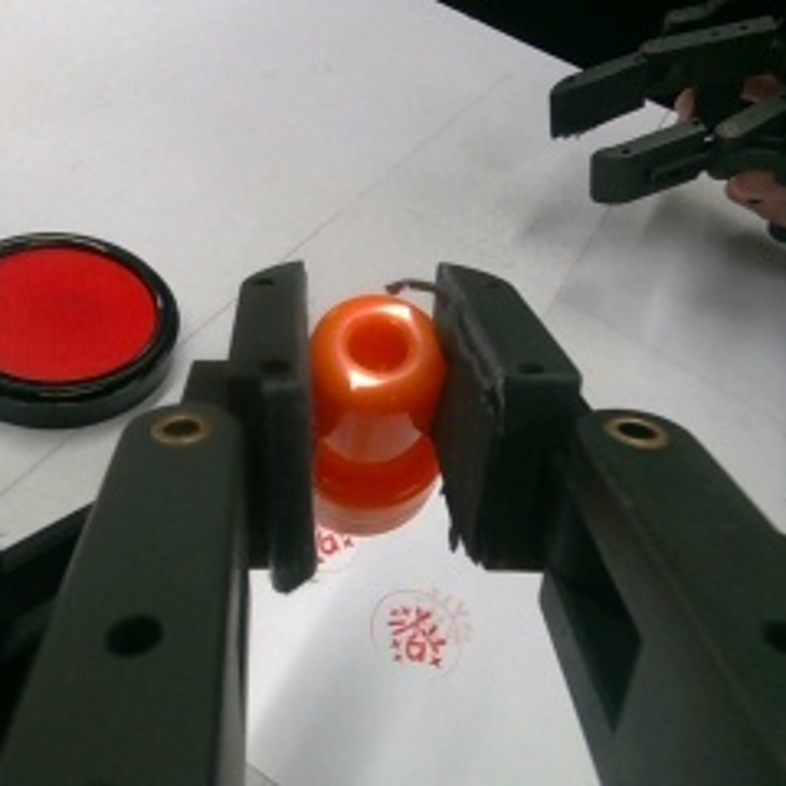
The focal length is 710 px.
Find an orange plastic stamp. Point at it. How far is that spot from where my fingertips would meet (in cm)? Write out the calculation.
Where the fingertips would meet: at (352, 362), depth ≈ 10.8 cm
Orange plastic stamp: at (374, 352), depth ≈ 10.4 cm
Ahead = object depth - fingertip depth = 10.4 - 10.8 = -0.4 cm
Right of the fingertips ≈ 0.3 cm
Down from the fingertips ≈ -0.1 cm
Straight-line distance = √(ahead² + right² + down²) = √((-0.4)² + 0.3² + (-0.1)²) = 0.5 cm
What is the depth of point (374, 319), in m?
0.104
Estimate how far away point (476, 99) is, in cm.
39.6
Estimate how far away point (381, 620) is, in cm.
18.0
